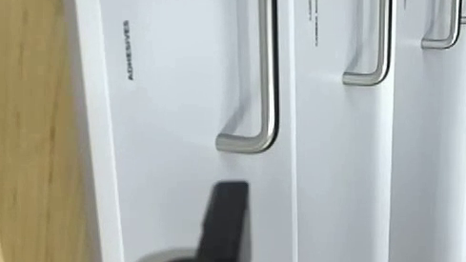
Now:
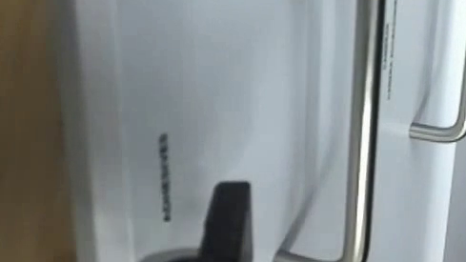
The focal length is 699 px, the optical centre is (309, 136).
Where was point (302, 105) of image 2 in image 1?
[234, 30]
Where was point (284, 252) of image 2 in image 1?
[224, 135]
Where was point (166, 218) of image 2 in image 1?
[130, 77]
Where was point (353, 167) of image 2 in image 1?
[264, 62]
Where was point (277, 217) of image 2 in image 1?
[218, 109]
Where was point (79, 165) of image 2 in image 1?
[73, 28]
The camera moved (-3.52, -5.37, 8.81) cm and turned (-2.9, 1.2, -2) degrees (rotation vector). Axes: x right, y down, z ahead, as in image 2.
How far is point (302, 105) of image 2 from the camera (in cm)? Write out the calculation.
Match in image 1: (234, 30)
Lens distortion: small
With the camera's turn undone = (234, 30) rotated by (2.9, -1.2, 2) degrees = (223, -10)
Parallax in y = -10 - 105 = -115 px
Pixels from centre = -10 - 136 = -146 px
Depth = (focal length * move down - pixels from centre * move ahead) / parallax = (699 * (-5.37) - (-146) * 8.81) / (-115) = (-3753.63 - (-1286.26)) / (-115) = -2467.37 / (-115) = 21.5 cm
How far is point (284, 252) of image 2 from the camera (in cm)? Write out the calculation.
Match in image 1: (224, 135)
Lens distortion: small
With the camera's turn undone = (224, 135) rotated by (2.9, -1.2, 2) degrees = (210, 96)
Parallax in y = 96 - 252 = -156 px
Pixels from centre = 96 - 136 = -40 px
Depth = (focal length * move down - pixels from centre * move ahead) / parallax = (699 * (-5.37) - (-40) * 8.81) / (-156) = (-3753.63 - (-352.4)) / (-156) = -3401.23 / (-156) = 21.8 cm
